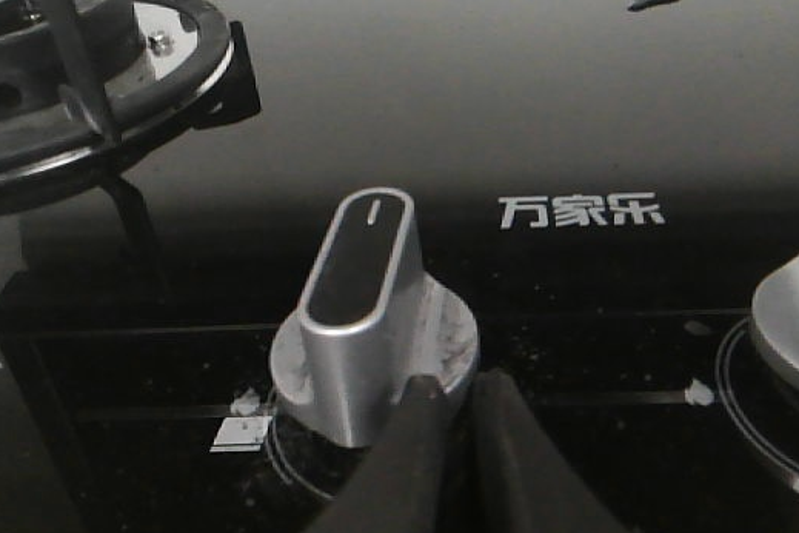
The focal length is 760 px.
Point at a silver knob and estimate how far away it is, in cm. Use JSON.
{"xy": [376, 322], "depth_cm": 13.4}
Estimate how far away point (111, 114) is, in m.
0.252
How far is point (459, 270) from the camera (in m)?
0.204
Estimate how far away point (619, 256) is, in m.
0.205
